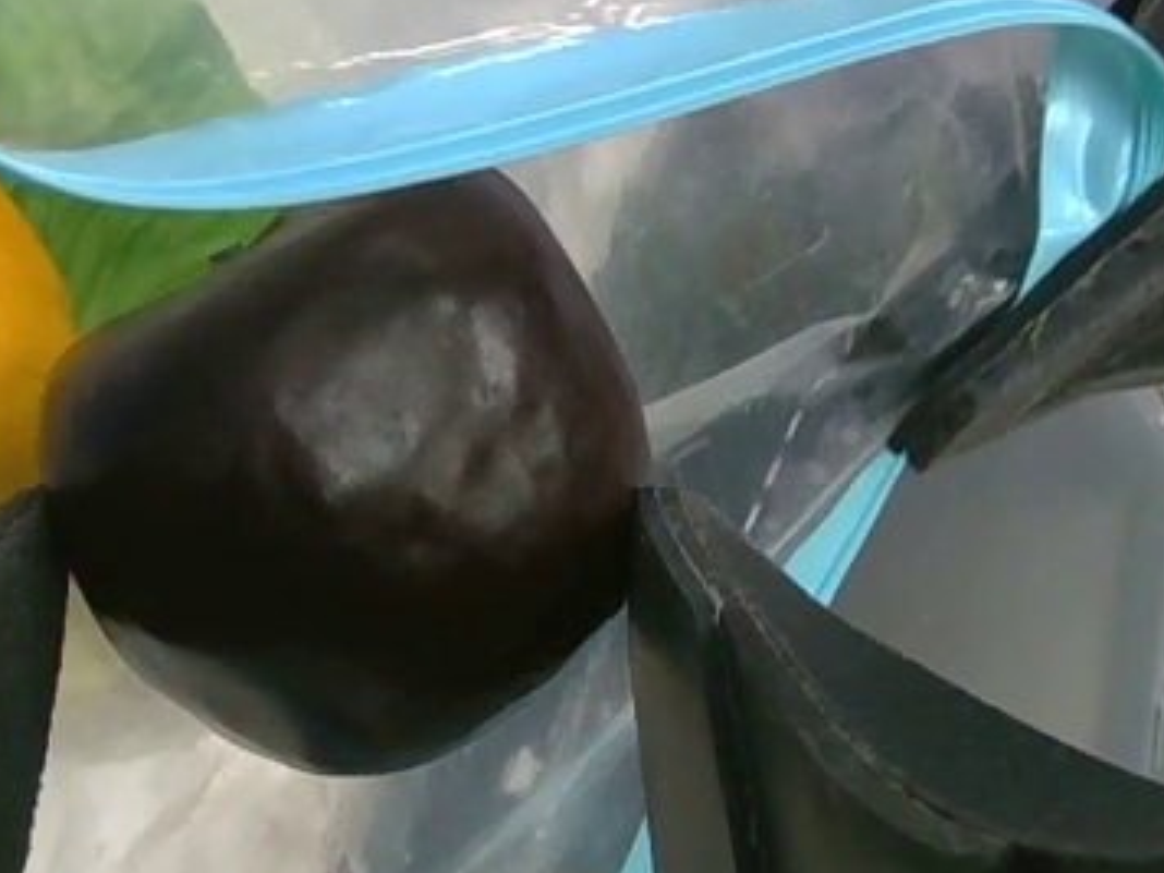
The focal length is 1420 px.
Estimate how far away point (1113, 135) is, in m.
0.137
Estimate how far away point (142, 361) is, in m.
0.135
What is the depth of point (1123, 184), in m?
0.137
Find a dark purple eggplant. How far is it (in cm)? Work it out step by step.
Location: (344, 462)
Opposite edges: (108, 640), (615, 341)
Span in the image = sqrt((615 - 108)^2 + (640 - 341)^2) = 589 px
Actual span: about 5.8 cm
Distance from the camera = focal length * actual span / span in the image = 1420 * 5.8 / 589 = 14.0 cm
